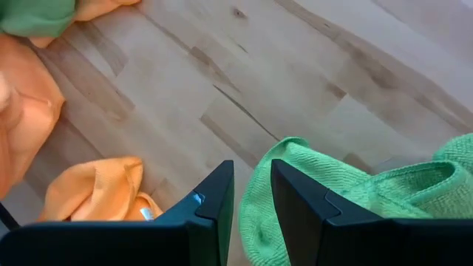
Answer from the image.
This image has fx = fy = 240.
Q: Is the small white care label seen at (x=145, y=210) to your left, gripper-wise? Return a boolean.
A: true
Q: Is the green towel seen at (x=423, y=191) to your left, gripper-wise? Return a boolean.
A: false
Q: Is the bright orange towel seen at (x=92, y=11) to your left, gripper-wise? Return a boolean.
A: true
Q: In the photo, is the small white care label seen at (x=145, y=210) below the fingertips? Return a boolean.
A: true
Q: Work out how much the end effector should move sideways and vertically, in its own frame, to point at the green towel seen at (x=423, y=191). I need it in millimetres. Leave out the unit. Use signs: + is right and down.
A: 92, 21
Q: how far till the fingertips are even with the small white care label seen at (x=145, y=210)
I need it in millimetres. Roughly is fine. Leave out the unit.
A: 138
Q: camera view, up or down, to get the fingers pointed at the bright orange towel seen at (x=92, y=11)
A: up
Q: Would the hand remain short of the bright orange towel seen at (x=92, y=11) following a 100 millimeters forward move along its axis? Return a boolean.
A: true
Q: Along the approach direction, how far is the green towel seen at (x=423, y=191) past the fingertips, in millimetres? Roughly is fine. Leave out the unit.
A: 15
